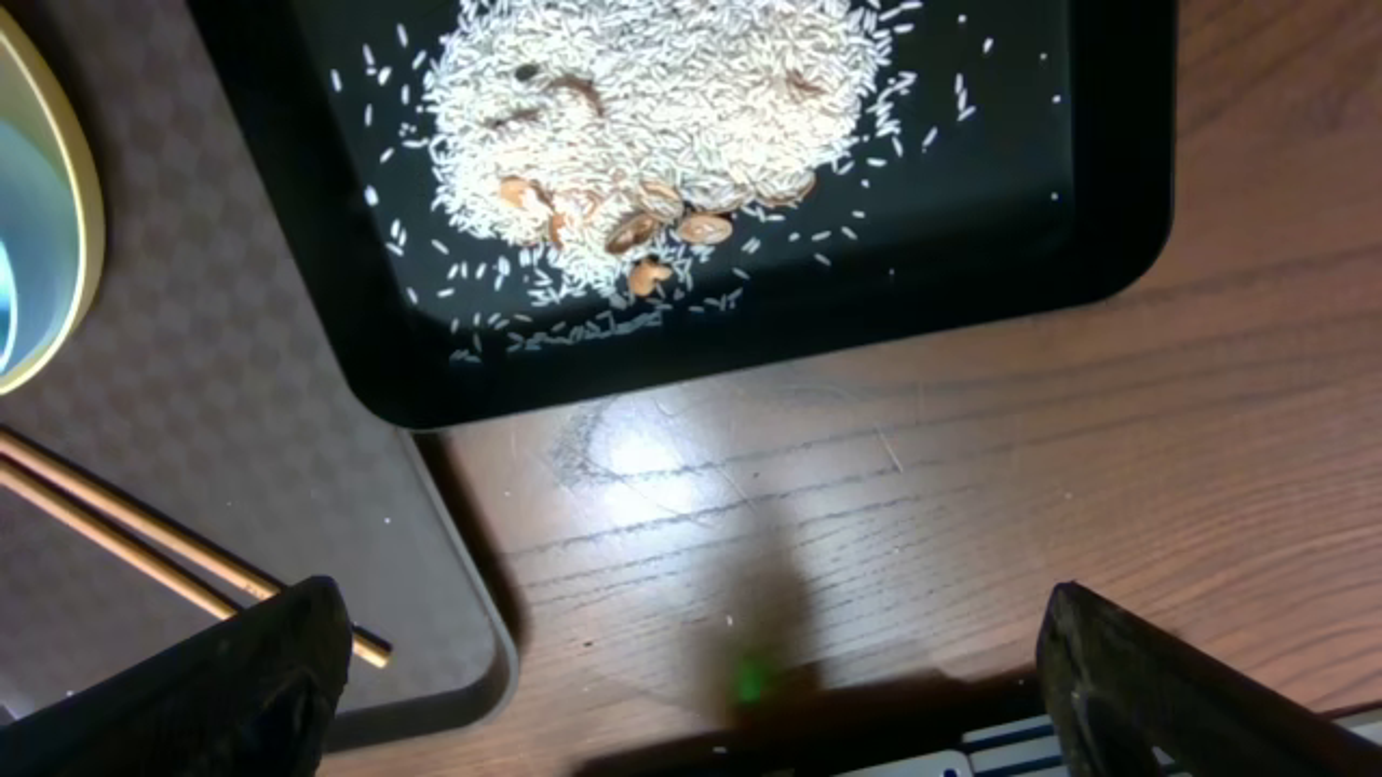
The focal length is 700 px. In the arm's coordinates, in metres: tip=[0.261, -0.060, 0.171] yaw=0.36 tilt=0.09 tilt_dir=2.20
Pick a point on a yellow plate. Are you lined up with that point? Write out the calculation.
Yellow plate: pixel (35, 108)
Going straight down, the gripper lands at: (698, 317)
Error right in the image ≈ -0.222 m
Error up in the image ≈ 0.072 m
Image right, in the arm's axes = (cos(yaw), sin(yaw)) = (cos(0.36), sin(0.36)) = (0.936, 0.352)
Image up, in the arm's axes = (-sin(yaw), cos(yaw)) = (-0.352, 0.936)
Move = error right × image right + error up × image up = -0.222 × (0.936, 0.352) + 0.072 × (-0.352, 0.936) = (-0.233, -0.011) m
Target = tip + move = (0.261, -0.060) + (-0.233, -0.011) = (0.028, -0.071) m
Distance to move = √((-0.233)² + (-0.011)²) = 0.233 m
Lined up (within 0.02 m)? 0.233 ≥ 0.02, so no
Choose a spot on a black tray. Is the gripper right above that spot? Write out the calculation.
Black tray: pixel (1015, 227)
Going straight down, the gripper lands at: (698, 317)
Error right in the image ≈ 0.113 m
Error up in the image ≈ 0.034 m
Image right, in the arm's axes = (cos(yaw), sin(yaw)) = (cos(0.36), sin(0.36)) = (0.936, 0.352)
Image up, in the arm's axes = (-sin(yaw), cos(yaw)) = (-0.352, 0.936)
Move = error right × image right + error up × image up = 0.113 × (0.936, 0.352) + 0.034 × (-0.352, 0.936) = (0.094, 0.072) m
Target = tip + move = (0.261, -0.060) + (0.094, 0.072) = (0.355, 0.012) m
Distance to move = √(0.094² + 0.072²) = 0.118 m
Lined up (within 0.02 m)? 0.118 ≥ 0.02, so no
